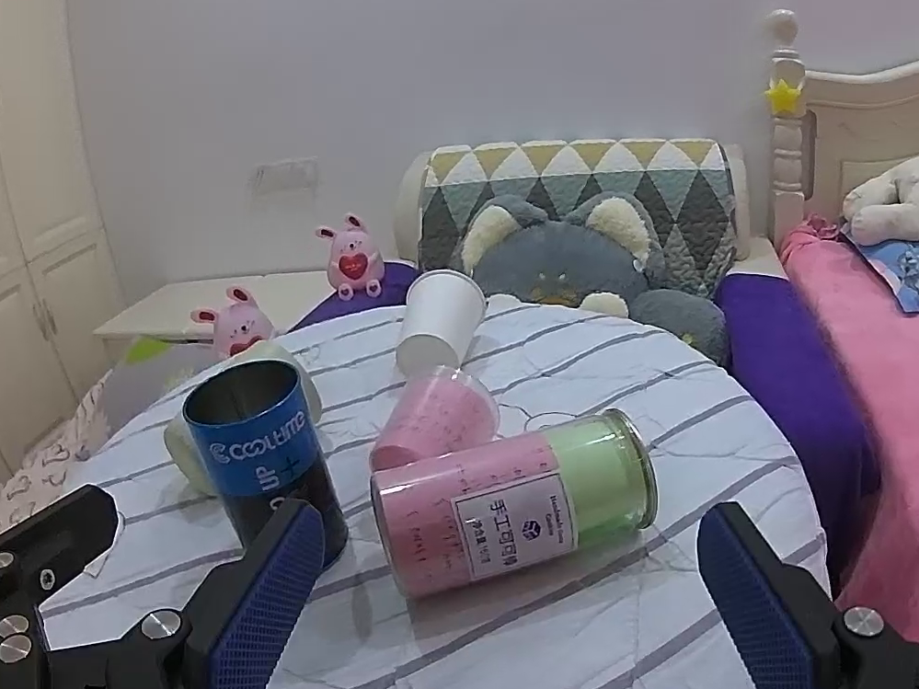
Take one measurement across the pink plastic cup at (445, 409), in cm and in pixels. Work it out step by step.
Real size ≈ 6.7 cm
Endpoints: (384, 426), (492, 397)
Apparent size = sqrt((492 - 384)^2 + (426 - 397)^2) = 112 px
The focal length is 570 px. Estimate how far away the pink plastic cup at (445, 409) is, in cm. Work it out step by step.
Distance = focal length * real size / apparent size = 570 * 6.7 / 112 = 34.1 cm
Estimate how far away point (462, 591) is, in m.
0.267
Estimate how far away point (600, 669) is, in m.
0.217
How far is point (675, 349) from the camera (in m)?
0.468
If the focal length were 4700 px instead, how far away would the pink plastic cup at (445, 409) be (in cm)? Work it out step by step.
Distance = focal length * real size / apparent size = 4700 * 6.7 / 112 = 281.2 cm
